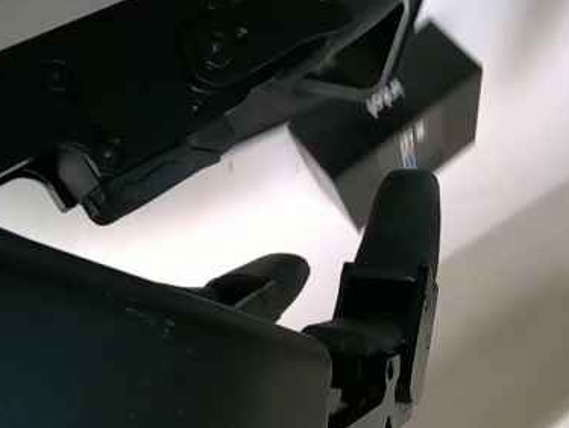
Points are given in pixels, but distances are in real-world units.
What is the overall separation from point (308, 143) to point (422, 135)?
0.198ft

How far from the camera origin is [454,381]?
954 millimetres

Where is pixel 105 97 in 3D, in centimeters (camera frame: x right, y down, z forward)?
(-2.4, -1.6, 8.0)

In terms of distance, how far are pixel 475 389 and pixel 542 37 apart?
681mm

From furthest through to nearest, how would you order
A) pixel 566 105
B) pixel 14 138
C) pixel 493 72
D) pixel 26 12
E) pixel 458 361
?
pixel 458 361
pixel 566 105
pixel 493 72
pixel 26 12
pixel 14 138

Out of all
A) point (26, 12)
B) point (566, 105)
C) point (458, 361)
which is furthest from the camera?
point (458, 361)

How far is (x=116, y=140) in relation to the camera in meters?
0.081

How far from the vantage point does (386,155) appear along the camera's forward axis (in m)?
0.300

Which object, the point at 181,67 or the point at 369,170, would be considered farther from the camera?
the point at 369,170

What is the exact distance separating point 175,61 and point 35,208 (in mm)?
171

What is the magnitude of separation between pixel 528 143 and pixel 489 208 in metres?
0.158

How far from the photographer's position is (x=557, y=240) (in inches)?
43.75

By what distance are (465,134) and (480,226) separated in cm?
50.3

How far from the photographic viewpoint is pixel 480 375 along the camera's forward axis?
96.2 centimetres

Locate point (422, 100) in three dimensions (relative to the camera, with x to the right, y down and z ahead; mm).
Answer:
(68, -55, 290)

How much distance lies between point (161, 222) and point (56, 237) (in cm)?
5.7

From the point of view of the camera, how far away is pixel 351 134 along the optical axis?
0.969 feet

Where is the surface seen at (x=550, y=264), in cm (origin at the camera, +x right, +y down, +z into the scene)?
(48.3, 9.2, 108.4)

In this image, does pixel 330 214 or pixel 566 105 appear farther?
pixel 566 105

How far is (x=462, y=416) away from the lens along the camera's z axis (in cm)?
92.4

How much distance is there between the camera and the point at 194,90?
0.287 feet

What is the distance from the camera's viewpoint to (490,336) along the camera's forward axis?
100.0 centimetres
